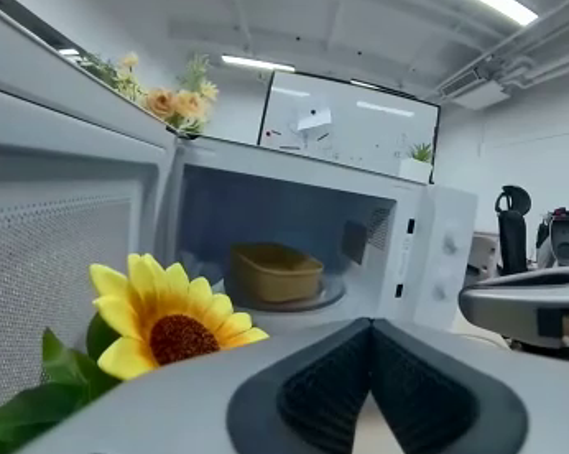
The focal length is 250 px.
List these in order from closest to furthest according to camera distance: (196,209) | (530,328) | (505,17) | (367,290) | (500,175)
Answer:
(530,328), (367,290), (196,209), (505,17), (500,175)

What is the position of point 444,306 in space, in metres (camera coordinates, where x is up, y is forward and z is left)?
(-0.135, 0.332, -0.244)

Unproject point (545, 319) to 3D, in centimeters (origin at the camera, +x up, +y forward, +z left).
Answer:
(-6.0, 8.7, -14.1)

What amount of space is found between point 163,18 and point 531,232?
21.262 feet

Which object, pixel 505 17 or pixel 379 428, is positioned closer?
pixel 379 428

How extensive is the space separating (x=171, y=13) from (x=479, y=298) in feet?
16.82

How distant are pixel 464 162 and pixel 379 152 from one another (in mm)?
3460

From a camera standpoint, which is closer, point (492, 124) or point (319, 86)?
point (319, 86)

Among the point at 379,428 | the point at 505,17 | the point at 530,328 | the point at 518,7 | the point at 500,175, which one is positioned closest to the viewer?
the point at 530,328

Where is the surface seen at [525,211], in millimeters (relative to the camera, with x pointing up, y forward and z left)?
(52, 846, -1165)

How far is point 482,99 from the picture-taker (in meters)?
2.81

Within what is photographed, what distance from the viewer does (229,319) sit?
143mm

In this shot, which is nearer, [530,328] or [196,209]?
[530,328]

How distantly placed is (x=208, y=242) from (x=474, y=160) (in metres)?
4.61

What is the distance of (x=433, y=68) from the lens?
324.0 centimetres

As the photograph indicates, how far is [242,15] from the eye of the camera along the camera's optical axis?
10.107 ft

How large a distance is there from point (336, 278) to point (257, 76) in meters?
4.93

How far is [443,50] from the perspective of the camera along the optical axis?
2695 mm

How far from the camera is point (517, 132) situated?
96.83 inches

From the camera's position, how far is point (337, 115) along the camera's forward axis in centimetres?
149.9

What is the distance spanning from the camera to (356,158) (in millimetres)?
1522

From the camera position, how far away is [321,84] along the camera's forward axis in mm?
1489

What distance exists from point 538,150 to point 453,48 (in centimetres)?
204.2
